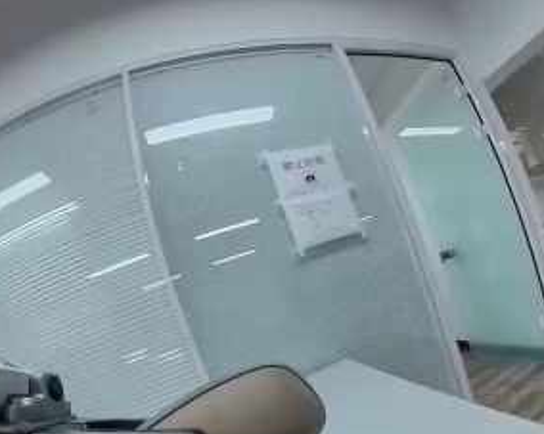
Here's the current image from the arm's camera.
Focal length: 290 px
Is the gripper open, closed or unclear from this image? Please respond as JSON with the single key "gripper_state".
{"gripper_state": "unclear"}
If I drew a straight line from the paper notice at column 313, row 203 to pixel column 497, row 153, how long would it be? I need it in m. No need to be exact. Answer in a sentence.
As the crow flies, the paper notice at column 313, row 203 to pixel column 497, row 153 is 1.4 m.
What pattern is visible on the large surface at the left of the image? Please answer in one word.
Striped
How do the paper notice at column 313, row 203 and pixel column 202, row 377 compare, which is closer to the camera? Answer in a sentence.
In the comparison between the paper notice at column 313, row 203 and pixel column 202, row 377, the closer to the camera is pixel column 202, row 377.
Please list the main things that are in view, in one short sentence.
The view contains a framed glass partition, a taped paper notice, a glass door with a handle, a white surface, a tan object with a dark edge, a metallic device and a section of floor.
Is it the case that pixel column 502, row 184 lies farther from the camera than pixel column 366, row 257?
yes
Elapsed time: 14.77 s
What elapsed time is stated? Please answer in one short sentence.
The stated elapsed time is 14.77 seconds.
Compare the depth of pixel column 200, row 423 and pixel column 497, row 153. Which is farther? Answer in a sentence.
Between pixel column 200, row 423 and pixel column 497, row 153, the one lying at greater depth is pixel column 497, row 153.
